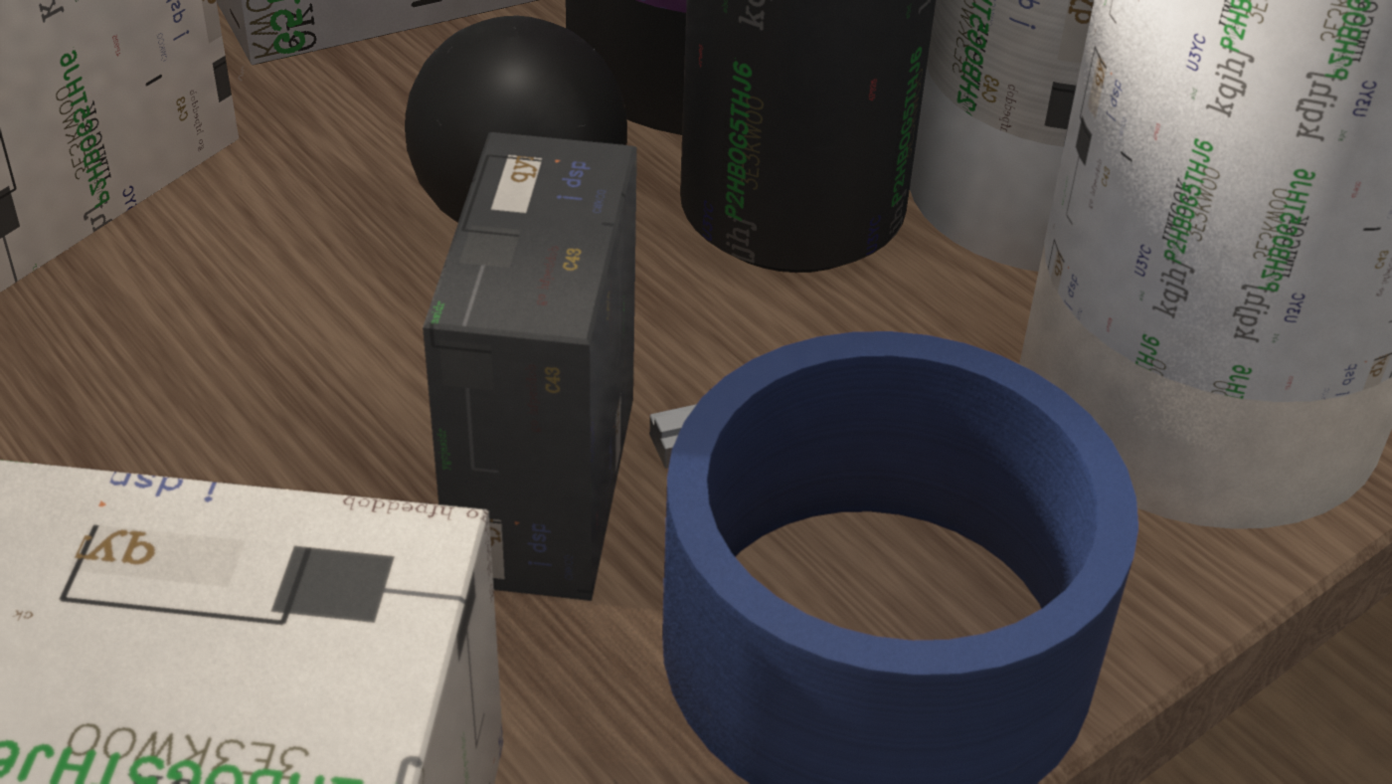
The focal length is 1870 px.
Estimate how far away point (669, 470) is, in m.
0.365
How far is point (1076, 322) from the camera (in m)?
0.415
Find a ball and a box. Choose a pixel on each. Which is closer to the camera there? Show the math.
Ball: pixel (505, 97), depth ~ 45.0 cm
Box: pixel (537, 355), depth ~ 35.4 cm
Depths: 35.4 < 45.0
Answer: box
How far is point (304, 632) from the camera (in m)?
0.305
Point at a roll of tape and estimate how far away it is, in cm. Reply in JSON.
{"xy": [915, 461], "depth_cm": 41.1}
